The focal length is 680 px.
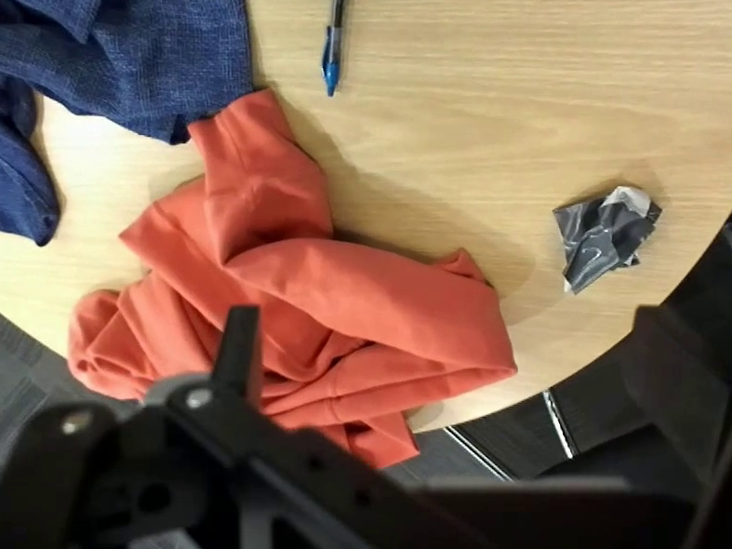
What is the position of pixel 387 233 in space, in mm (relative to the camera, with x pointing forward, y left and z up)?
(618, -18, 38)

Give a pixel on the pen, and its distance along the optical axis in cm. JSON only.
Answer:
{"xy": [337, 4], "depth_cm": 49.9}

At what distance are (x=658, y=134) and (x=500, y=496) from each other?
0.470 m

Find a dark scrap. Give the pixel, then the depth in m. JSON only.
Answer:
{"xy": [605, 235], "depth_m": 0.531}

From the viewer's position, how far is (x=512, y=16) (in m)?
0.483

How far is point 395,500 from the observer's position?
87mm

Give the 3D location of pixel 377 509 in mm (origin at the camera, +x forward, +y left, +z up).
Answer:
(84, -1, -28)

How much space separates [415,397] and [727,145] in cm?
33.1

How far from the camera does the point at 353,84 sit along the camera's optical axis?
54.1 cm

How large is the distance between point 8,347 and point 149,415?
252.6 centimetres

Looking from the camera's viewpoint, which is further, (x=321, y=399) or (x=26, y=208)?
(x=26, y=208)

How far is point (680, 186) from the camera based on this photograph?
0.525 metres

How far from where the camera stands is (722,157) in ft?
1.656

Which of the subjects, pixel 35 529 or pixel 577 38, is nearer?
pixel 35 529

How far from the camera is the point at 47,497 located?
0.293 ft

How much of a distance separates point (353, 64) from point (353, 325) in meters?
0.229

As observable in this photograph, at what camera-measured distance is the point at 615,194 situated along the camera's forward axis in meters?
0.522

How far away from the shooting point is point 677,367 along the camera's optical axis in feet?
0.471

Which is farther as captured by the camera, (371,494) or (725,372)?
(725,372)
